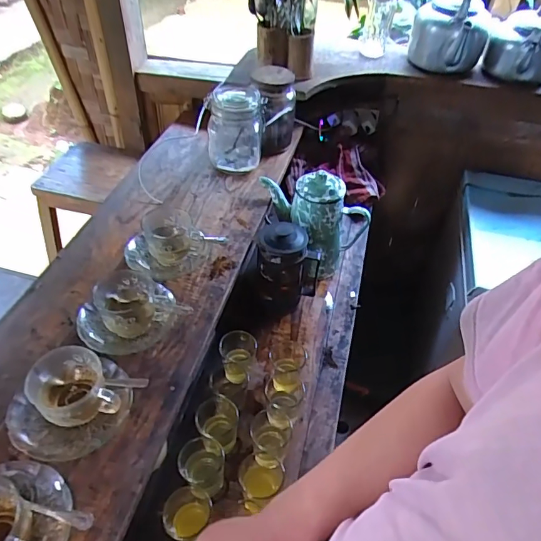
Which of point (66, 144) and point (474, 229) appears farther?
point (66, 144)

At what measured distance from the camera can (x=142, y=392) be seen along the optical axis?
0.570 meters

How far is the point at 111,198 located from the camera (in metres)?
1.104

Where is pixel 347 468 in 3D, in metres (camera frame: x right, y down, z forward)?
(0.077, 0.197, 0.445)

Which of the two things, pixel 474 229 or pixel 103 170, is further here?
pixel 103 170

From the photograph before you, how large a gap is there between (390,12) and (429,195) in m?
0.576

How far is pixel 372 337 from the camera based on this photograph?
5.140 feet

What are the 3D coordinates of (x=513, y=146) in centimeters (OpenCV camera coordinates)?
(65.6, -33.4, 120.2)

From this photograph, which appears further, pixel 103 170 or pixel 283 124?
pixel 103 170

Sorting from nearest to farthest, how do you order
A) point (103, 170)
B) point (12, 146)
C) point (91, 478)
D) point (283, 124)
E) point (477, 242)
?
point (91, 478)
point (283, 124)
point (477, 242)
point (103, 170)
point (12, 146)

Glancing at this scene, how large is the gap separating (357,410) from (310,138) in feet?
2.658

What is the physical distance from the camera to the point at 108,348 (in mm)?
601

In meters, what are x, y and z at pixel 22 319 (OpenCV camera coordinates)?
(-0.452, 0.089, 0.813)

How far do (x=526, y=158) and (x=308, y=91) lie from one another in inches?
26.02

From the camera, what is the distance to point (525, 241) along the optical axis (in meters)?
1.070

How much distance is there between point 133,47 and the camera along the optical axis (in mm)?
1307

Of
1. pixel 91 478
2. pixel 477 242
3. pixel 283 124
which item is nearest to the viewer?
pixel 91 478

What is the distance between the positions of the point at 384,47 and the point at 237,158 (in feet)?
2.014

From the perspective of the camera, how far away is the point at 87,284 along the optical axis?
2.932ft

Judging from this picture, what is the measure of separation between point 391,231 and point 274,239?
31.58 inches

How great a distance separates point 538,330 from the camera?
323 millimetres

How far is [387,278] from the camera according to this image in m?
1.547

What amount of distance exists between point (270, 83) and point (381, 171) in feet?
1.670
